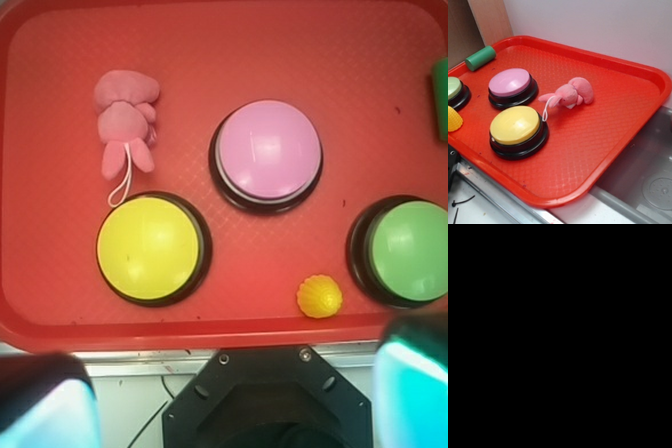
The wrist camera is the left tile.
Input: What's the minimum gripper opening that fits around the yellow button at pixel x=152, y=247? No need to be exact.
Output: 7 centimetres.
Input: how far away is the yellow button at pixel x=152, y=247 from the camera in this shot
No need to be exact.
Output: 25 centimetres.
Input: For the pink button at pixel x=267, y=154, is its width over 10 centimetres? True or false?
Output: False.
